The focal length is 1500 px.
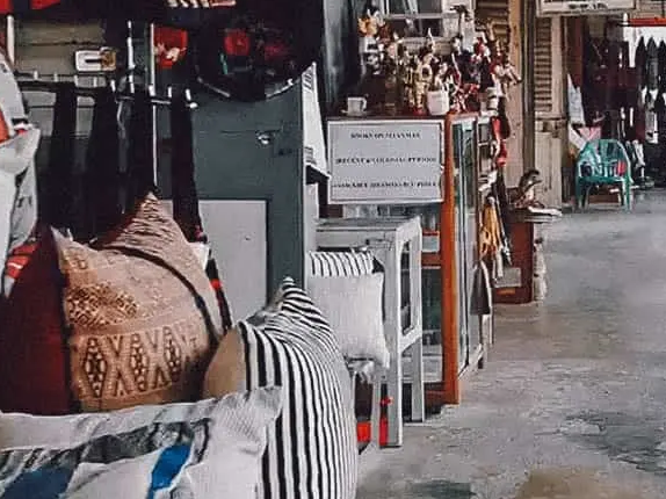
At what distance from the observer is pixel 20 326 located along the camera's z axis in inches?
73.9

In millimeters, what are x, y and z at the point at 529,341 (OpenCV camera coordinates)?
(888, 416, 6844)

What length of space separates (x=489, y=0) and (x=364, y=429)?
6.76 meters

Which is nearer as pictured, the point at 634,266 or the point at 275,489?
the point at 275,489

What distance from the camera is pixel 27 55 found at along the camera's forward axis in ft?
10.7

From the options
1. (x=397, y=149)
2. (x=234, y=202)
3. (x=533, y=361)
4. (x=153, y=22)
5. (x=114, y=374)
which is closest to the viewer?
(x=114, y=374)

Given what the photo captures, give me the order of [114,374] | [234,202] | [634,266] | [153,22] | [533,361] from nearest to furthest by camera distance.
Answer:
[114,374], [153,22], [234,202], [533,361], [634,266]

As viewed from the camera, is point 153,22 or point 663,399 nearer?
point 153,22

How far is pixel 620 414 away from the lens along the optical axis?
5298mm

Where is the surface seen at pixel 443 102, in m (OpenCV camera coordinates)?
(0.39, -0.51, 5.23)

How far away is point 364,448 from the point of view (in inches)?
184

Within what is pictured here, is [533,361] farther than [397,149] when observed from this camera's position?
Yes

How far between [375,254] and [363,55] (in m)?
1.14

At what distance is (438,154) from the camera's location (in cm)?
501

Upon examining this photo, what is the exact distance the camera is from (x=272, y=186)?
3.61 m

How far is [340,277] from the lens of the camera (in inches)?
145

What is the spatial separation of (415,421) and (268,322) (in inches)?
123

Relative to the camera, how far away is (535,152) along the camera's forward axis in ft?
40.4

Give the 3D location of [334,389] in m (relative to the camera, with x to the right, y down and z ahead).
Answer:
(0.00, 0.20, 2.11)

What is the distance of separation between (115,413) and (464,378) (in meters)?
4.12

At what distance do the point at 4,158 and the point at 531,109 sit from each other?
10.6 metres

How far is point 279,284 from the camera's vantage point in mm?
3590

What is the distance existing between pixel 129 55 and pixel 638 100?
623 inches
